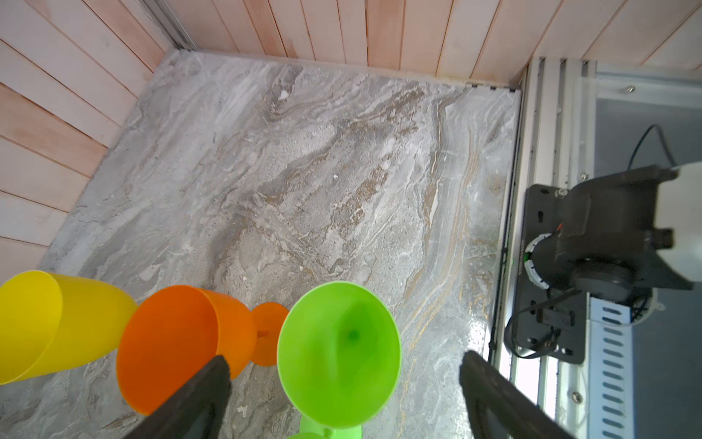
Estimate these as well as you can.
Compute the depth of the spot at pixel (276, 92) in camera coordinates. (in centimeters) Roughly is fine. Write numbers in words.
forty-six centimetres
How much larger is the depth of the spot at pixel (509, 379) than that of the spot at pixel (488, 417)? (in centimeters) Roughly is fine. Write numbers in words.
twenty centimetres
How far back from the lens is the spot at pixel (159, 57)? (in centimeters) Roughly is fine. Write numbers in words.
fifty-four centimetres
